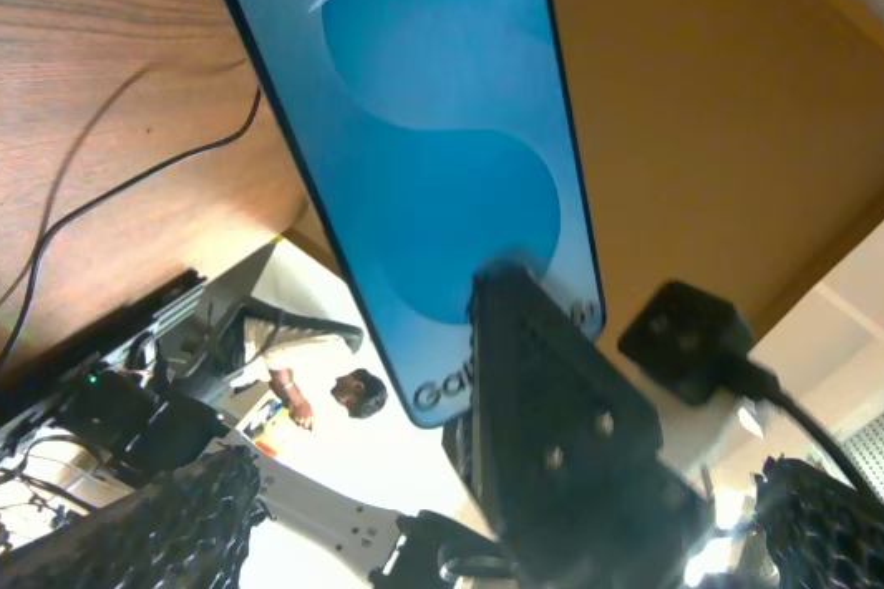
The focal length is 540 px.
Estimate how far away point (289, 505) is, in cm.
47.8
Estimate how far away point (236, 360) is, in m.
2.27
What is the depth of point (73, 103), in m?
0.32
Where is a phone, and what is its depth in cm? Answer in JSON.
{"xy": [412, 77], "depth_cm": 13.7}
